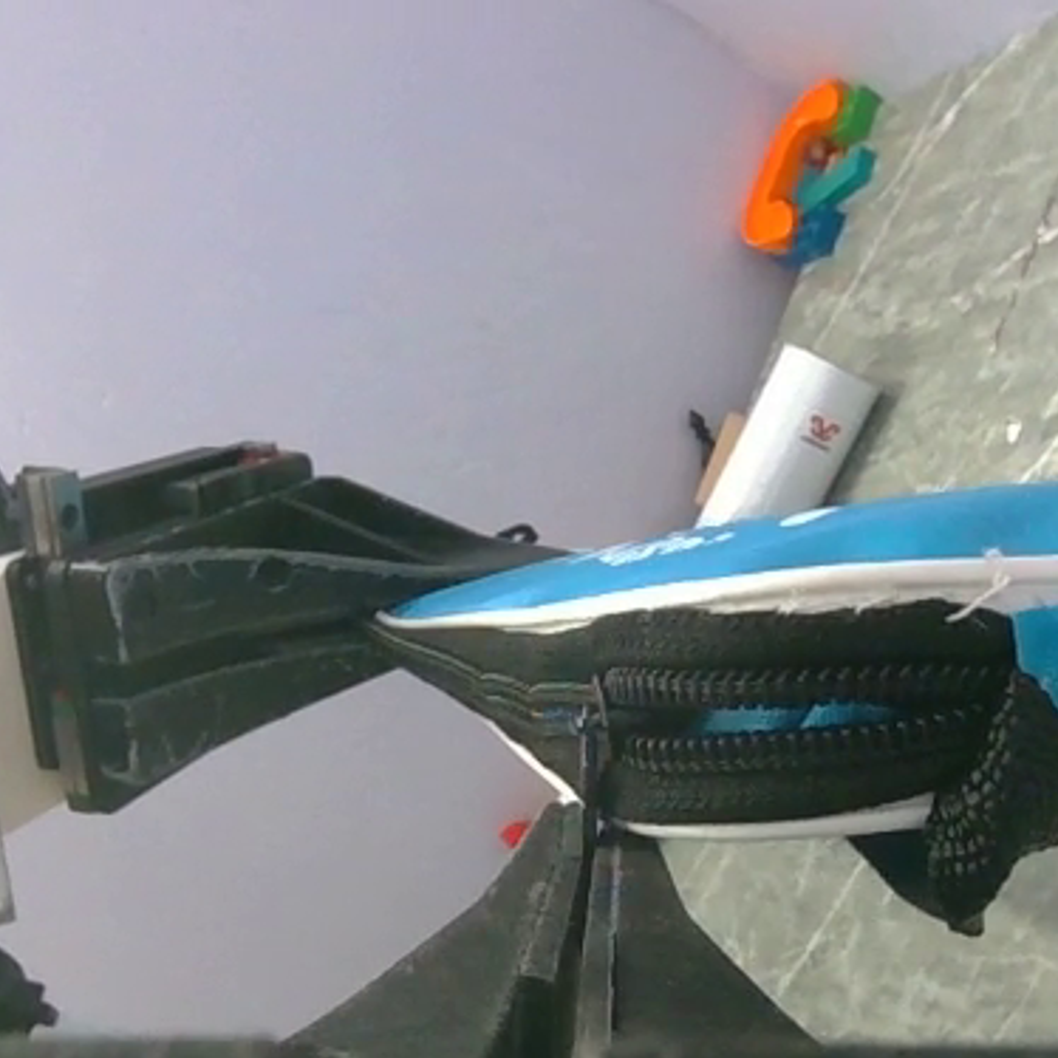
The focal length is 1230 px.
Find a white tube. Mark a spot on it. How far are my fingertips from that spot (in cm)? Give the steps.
Where the fingertips would meet: pixel (597, 827), depth ≈ 14.9 cm
White tube: pixel (810, 411), depth ≈ 72.4 cm
Forward = object depth − fingertip depth = 72.4 − 14.9 = 57.5 cm
Right of the fingertips ≈ 10.4 cm
Down from the fingertips ≈ -17.3 cm
Distance = √(forward² + right² + down²) = √(57.5² + 10.4² + (-17.3)²) = 60.9 cm
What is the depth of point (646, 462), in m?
0.949
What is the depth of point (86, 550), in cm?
27.5
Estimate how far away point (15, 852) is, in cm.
81.6
